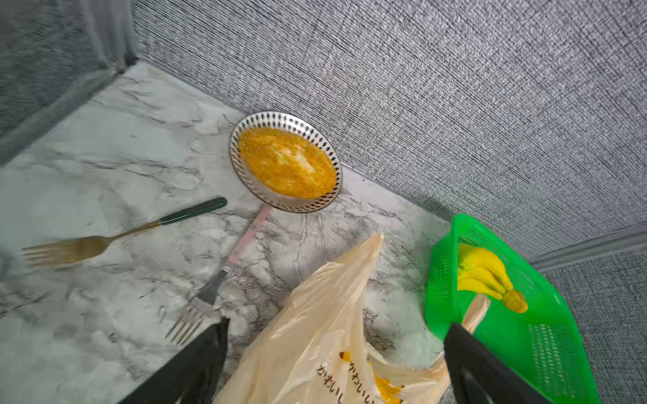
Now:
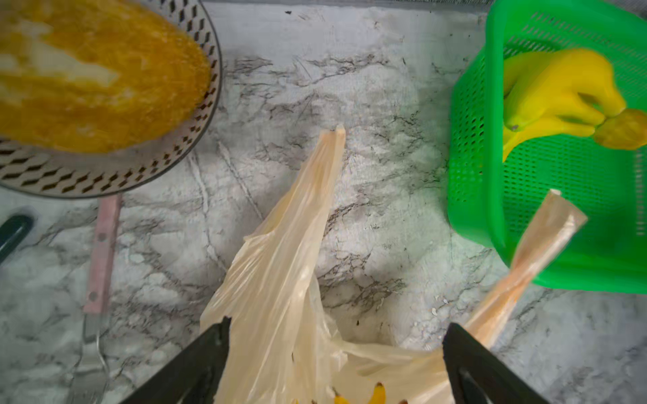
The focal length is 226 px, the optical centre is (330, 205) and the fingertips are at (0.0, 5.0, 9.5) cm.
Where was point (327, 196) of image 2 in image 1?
[373, 261]
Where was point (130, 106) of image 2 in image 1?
[309, 182]
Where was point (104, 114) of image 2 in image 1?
[301, 180]
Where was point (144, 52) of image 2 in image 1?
[324, 169]
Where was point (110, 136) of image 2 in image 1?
[292, 188]
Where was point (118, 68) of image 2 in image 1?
[315, 170]
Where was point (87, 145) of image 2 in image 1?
[281, 186]
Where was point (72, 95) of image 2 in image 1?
[299, 170]
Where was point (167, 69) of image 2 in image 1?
[326, 177]
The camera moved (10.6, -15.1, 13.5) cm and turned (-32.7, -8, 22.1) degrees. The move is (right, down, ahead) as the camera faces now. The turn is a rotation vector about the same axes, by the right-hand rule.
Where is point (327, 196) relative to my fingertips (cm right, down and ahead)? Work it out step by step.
Match in image 1: (373, 261)
Lens distortion: small, but non-square pixels can throw off triangulation
Estimated depth ≈ 18.6 cm
Right of the camera = (x − centre x) × depth / focal length = (327 − 330) × 18.6 / 226 = -0.2 cm
Down from the camera = (y − centre y) × depth / focal length = (196 − 205) × 18.6 / 226 = -0.7 cm
Offset = (right, down, depth) − fingertips = (-0.2, -0.7, 18.6) − (0.0, 5.0, 9.5) = (-0.2, -5.7, 9.1) cm
Between the fingers? no
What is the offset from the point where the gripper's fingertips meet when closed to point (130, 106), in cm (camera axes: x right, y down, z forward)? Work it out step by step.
Match in image 1: (309, 182)
Lens distortion: small
Without the rotation = (309, 182) rotated by (32.7, 8, -22.1) degrees = (301, 37)
Shift in x = 301 − 130 = 171 px
Pixels from centre = 301 − 330 = -29 px
Depth = (focal length × move right − pixels from centre × move ahead) / shift = (226 × 10.6 − (-29) × 13.5) / 171 = (2395.6 − (-391.5)) / 171 = 2787.1 / 171 = 16.3 cm
Right of the camera ≈ -14.5 cm
Down from the camera ≈ -6.7 cm
Offset = (right, down, depth) − fingertips = (-14.5, -6.7, 16.3) − (0.0, 5.0, 9.5) = (-14.5, -11.7, 6.8) cm
Between the fingers? no
